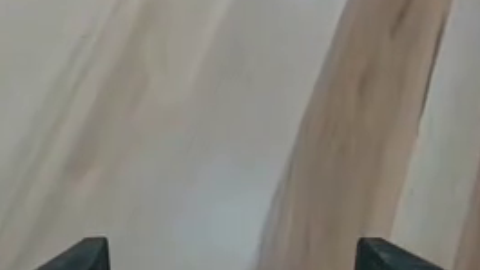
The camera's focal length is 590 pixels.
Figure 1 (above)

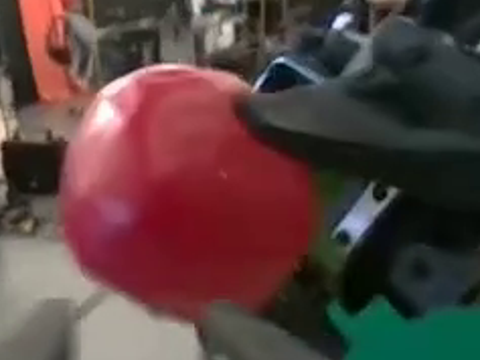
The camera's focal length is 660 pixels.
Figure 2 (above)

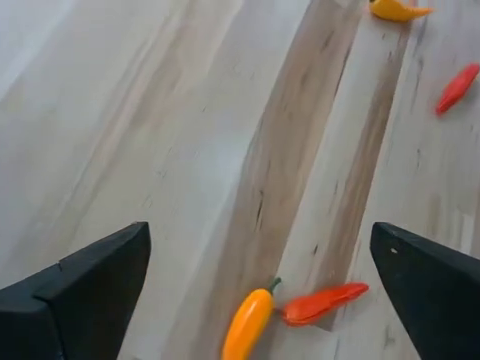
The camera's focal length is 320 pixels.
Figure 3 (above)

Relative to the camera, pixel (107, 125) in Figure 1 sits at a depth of 20.3 centimetres.
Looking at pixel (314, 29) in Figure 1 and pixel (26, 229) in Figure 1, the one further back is pixel (314, 29) in Figure 1.
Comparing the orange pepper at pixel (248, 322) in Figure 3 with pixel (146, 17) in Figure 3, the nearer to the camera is the orange pepper at pixel (248, 322) in Figure 3.
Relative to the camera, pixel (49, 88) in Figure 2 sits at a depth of 525.2 centimetres.
